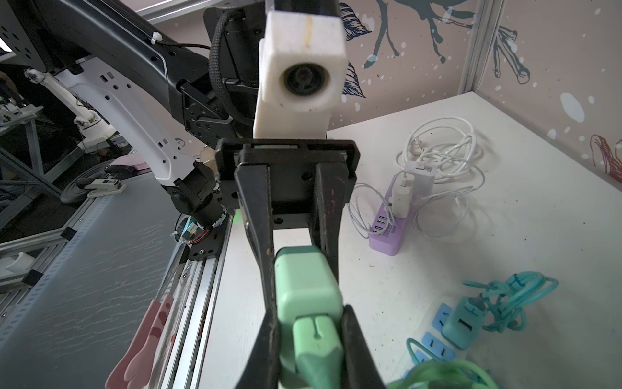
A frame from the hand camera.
- I'd like the distance from the camera to the teal plug near [460, 323]. Answer in a sentence.
- Judging by eye, the teal plug near [460, 323] is 0.232 meters from the camera.
- How far is the white plug near [402, 196] from me, looking through this camera? Answer in a sentence.
- Measured from the camera, the white plug near [402, 196] is 0.347 meters away.
- How far into the scene is the spot at pixel [84, 301], counting from the camera? Tell me briefly.
- The depth of the spot at pixel [84, 301] is 0.465 meters.
- Say the depth of the purple power strip near [387, 235]. Answer in a sentence.
- Looking through the camera, the purple power strip near [387, 235] is about 0.367 meters away.
- Let me know the depth of the spot at pixel [306, 372]. Answer in a sentence.
- In this image, the depth of the spot at pixel [306, 372] is roughly 0.068 meters.
- how far apart the teal plug near [460, 323] and the spot at pixel [228, 341]
Answer in a sentence.
- The direct distance between the teal plug near [460, 323] and the spot at pixel [228, 341] works out to 0.326 meters.
- How far does the spot at pixel [140, 354] lie from the point of view of this shot? Answer in a sentence.
- The range from the camera to the spot at pixel [140, 354] is 0.329 meters.
- Can you tell how far the spot at pixel [184, 359] is from the camera? Answer in a sentence.
- The spot at pixel [184, 359] has a depth from the camera of 0.346 meters.
